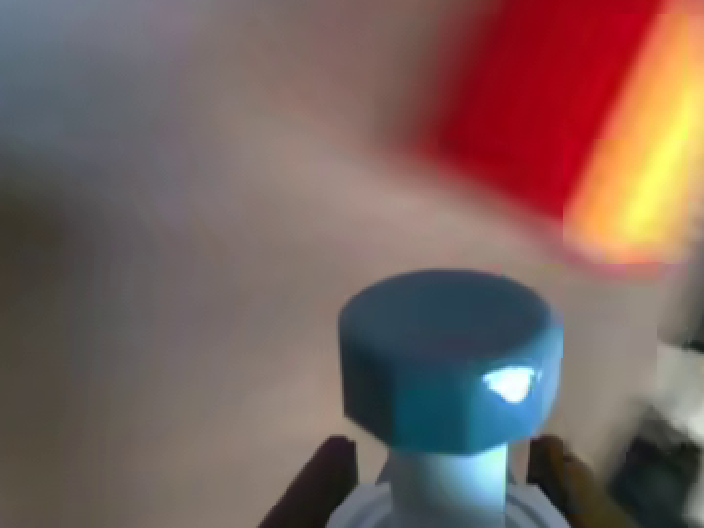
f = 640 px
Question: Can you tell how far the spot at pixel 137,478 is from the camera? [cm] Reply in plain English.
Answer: From where the picture was taken, the spot at pixel 137,478 is about 16.9 cm away.

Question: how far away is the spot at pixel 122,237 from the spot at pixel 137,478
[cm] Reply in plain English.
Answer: The vector from the spot at pixel 137,478 to the spot at pixel 122,237 has a length of 7.0 cm.

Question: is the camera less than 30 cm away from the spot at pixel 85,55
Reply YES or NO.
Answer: YES

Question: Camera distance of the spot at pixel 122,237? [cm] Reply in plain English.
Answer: From the viewpoint of this photo, the spot at pixel 122,237 is 13.3 cm away.

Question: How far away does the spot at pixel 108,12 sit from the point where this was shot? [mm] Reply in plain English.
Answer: Seen from the camera, the spot at pixel 108,12 lies at a depth of 110 mm.

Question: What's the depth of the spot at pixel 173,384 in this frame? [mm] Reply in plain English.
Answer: The spot at pixel 173,384 lies at roughly 164 mm from the camera.

